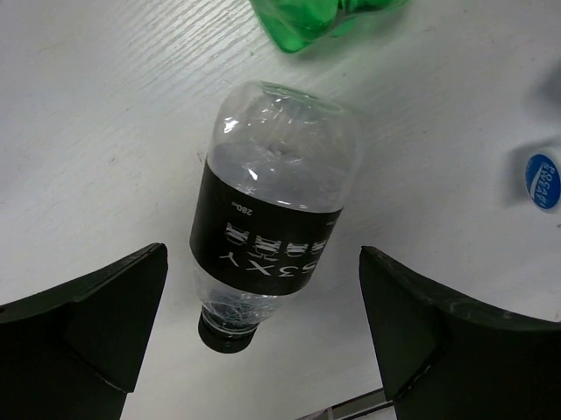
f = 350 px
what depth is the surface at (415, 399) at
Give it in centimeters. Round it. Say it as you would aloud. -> nine centimetres
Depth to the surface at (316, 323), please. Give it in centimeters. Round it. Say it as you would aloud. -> twenty-two centimetres
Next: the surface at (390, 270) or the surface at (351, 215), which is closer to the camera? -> the surface at (390, 270)
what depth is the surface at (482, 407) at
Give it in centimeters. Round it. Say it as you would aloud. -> six centimetres
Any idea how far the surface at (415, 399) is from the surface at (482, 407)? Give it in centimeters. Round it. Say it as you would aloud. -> three centimetres
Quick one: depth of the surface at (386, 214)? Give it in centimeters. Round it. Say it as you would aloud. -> nineteen centimetres
